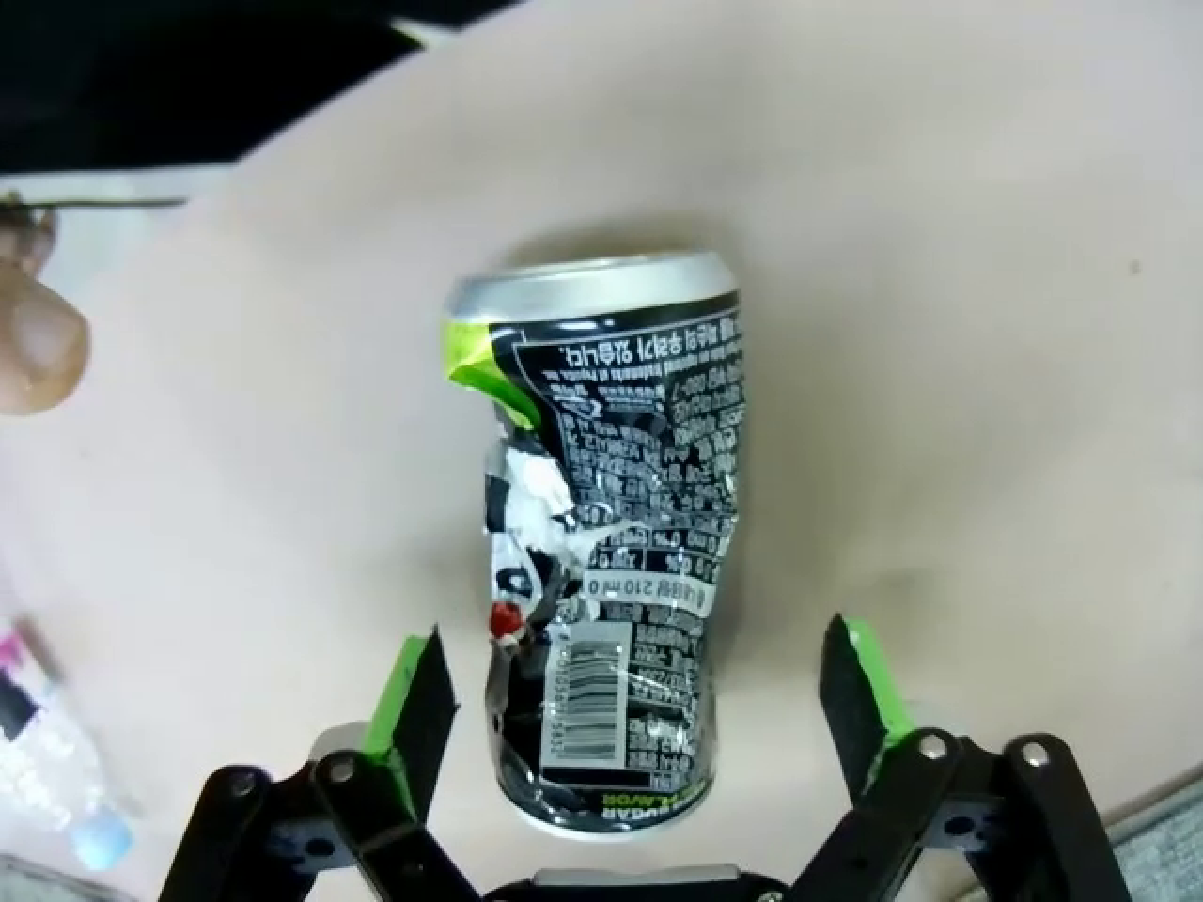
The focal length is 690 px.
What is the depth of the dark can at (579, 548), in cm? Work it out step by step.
Physical size ≈ 4.4 cm
Endpoints: (491, 556), (734, 534)
Size in the image = √((734 - 491)² + (556 - 534)²) = 244 px
Distance from the camera = focal length · physical size / size in the image = 690 · 4.4 / 244 = 12.4 cm
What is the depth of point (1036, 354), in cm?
12.6
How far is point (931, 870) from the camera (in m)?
0.175
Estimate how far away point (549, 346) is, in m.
0.102
